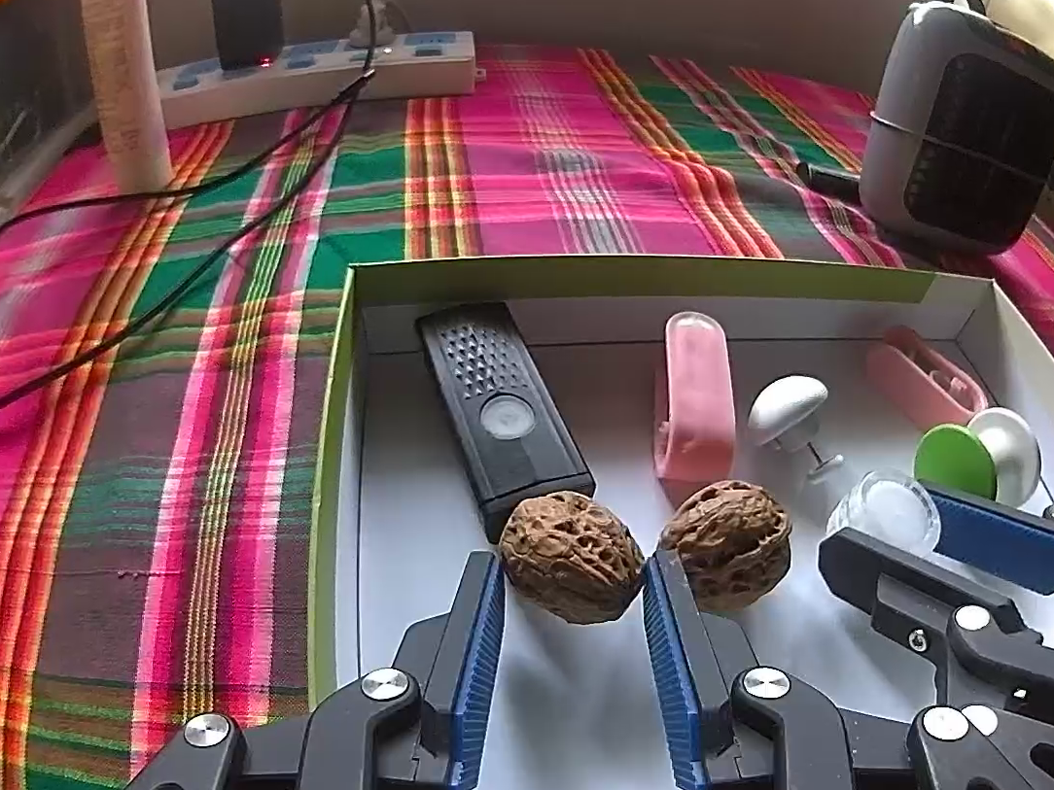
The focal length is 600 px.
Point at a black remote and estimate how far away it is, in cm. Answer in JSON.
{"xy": [515, 442], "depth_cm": 13.6}
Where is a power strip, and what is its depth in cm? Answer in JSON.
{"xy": [418, 65], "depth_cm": 30.7}
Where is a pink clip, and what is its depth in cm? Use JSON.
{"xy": [694, 398], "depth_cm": 15.1}
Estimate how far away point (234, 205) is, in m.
0.231
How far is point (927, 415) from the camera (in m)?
0.180
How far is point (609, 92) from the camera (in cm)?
35.6
